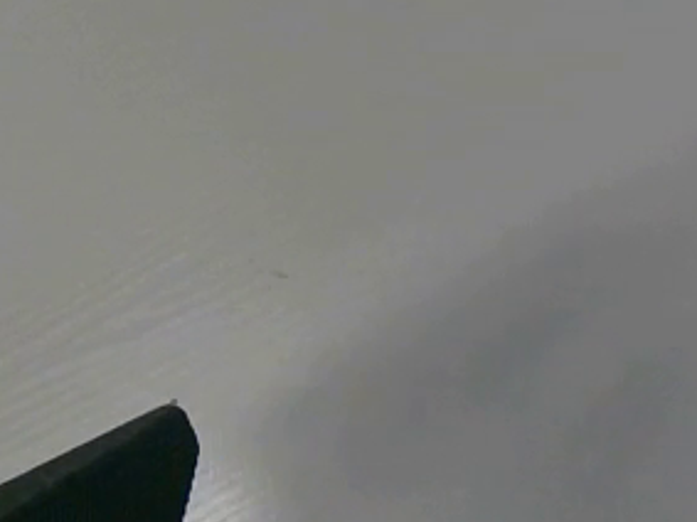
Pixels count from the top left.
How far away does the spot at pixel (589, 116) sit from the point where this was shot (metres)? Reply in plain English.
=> Relative to the camera, the spot at pixel (589, 116) sits at a depth of 0.386 metres.
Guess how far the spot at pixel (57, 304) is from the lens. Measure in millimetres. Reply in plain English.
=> From where the picture was taken, the spot at pixel (57, 304) is about 373 millimetres away.
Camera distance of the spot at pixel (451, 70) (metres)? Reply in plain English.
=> The camera sees the spot at pixel (451, 70) at a depth of 0.389 metres.
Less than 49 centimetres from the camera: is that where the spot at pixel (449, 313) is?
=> yes
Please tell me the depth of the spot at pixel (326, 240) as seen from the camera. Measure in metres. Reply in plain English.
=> The camera sees the spot at pixel (326, 240) at a depth of 0.377 metres.
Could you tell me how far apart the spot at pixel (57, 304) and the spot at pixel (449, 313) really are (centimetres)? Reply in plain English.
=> The real-world distance between the spot at pixel (57, 304) and the spot at pixel (449, 313) is approximately 14.4 centimetres.
